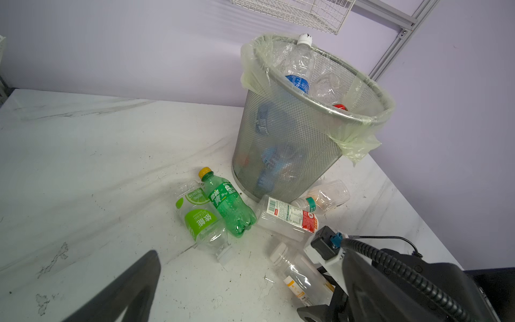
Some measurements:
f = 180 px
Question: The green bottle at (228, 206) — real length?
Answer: roughly 157mm

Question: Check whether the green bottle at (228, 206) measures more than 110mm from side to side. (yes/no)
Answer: no

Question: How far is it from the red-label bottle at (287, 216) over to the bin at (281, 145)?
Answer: roughly 149mm

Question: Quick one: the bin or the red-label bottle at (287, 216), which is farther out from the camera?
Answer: the red-label bottle

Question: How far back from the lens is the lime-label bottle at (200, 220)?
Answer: roughly 327mm

